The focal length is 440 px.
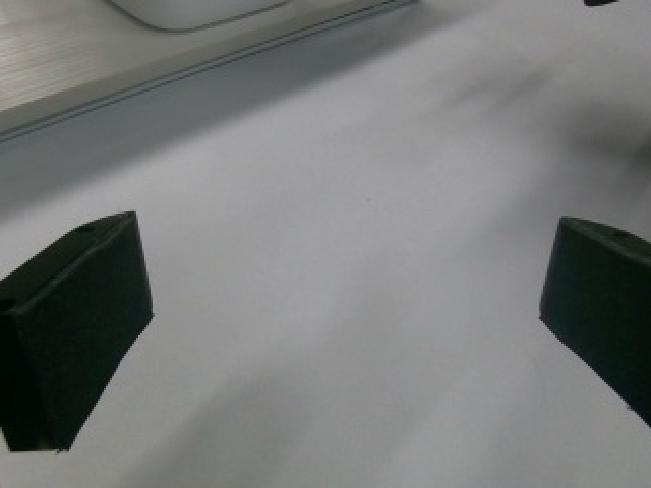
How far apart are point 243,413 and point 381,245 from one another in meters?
0.09

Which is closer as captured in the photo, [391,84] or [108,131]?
[108,131]

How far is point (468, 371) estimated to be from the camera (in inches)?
6.27

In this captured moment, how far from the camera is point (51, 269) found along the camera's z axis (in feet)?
0.23

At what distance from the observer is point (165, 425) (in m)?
0.13

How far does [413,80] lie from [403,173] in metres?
0.09

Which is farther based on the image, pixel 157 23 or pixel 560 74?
pixel 560 74

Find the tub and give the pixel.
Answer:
(188, 9)

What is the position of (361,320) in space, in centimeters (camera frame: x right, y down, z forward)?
(1.3, 2.8, 16.5)

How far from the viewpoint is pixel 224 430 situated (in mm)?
133

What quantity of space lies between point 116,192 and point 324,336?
10.7cm

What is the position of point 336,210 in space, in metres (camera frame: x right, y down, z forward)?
(0.005, -0.015, 0.199)

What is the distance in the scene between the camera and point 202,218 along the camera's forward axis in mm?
183

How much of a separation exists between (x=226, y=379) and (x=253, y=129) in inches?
5.19

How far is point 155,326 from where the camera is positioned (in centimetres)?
15.0

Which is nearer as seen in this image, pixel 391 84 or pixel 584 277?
pixel 584 277

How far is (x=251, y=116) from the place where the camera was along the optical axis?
231 mm

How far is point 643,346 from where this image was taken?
0.247 feet
